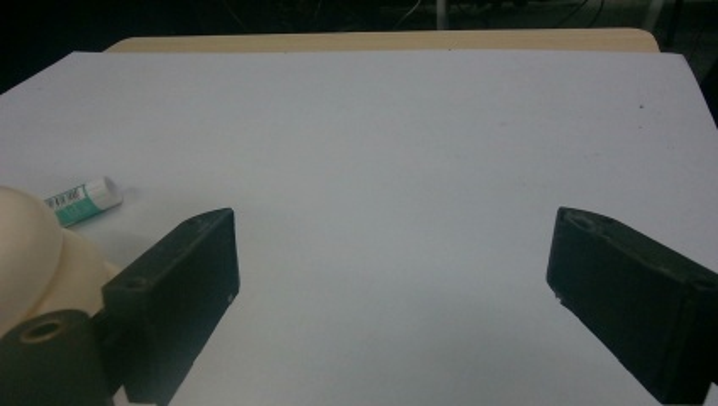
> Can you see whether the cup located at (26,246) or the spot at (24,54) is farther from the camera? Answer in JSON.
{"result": "spot at (24,54)"}
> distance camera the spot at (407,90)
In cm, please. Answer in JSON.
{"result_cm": 35.0}
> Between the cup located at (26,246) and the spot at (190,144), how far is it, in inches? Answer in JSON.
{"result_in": 8.1}
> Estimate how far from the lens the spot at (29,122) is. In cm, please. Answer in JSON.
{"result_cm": 44.1}
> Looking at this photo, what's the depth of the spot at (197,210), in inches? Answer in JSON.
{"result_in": 11.2}
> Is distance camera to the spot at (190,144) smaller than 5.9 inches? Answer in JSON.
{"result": false}
